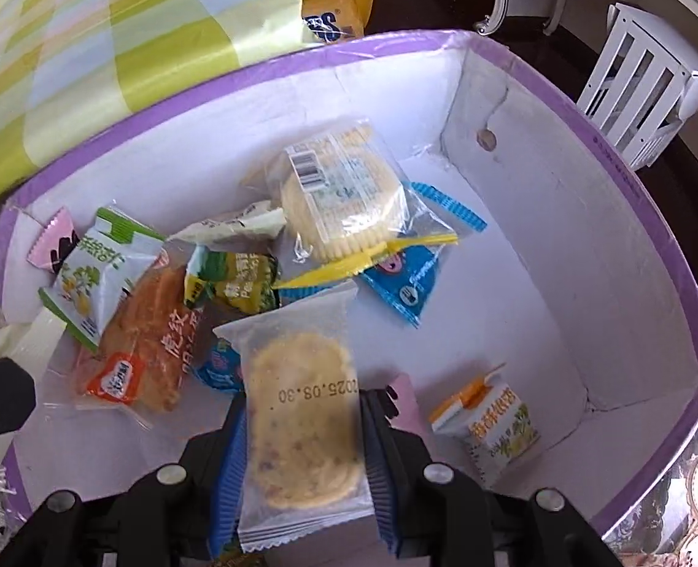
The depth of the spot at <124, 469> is 17 cm.
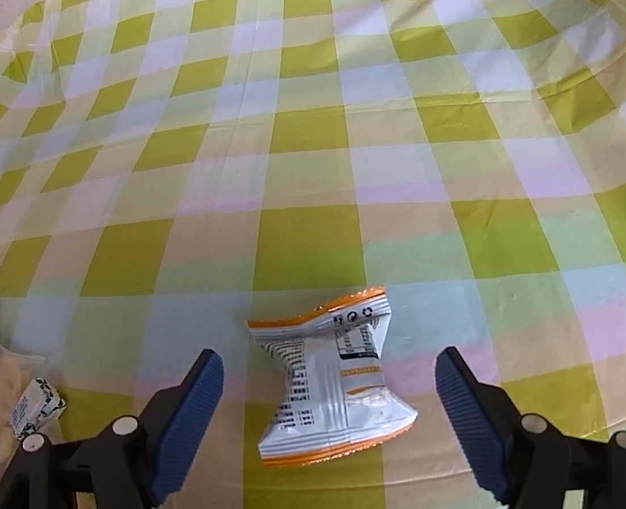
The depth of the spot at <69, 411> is 14 cm.
